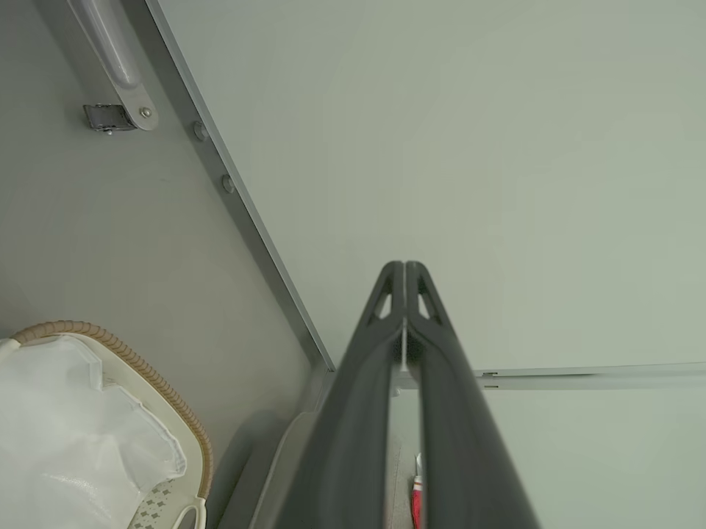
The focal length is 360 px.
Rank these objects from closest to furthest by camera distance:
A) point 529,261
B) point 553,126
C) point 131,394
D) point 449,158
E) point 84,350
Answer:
point 84,350 < point 131,394 < point 553,126 < point 449,158 < point 529,261

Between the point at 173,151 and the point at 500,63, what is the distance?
551 millimetres

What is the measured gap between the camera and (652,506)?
3.391 ft

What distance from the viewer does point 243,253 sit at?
795 millimetres

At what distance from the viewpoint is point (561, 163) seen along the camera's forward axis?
1.673 feet

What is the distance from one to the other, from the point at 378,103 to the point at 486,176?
207mm

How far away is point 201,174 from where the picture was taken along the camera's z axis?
70.2 centimetres

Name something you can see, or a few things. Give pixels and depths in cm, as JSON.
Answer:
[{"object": "basket", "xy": [137, 367], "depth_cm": 39.6}]

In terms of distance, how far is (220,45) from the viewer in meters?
0.546

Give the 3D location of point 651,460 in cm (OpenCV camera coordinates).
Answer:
(83.2, 55.4, 89.8)

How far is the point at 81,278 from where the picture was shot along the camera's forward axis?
49.3cm

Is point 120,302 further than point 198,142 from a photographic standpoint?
No

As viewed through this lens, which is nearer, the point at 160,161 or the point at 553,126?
the point at 553,126

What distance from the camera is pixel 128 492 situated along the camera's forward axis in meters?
0.455

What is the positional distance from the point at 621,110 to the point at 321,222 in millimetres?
516

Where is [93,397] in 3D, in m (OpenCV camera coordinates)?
(-0.275, 0.141, 0.404)

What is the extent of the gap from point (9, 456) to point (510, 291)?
2.381 ft

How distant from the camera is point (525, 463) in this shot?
101.8 centimetres
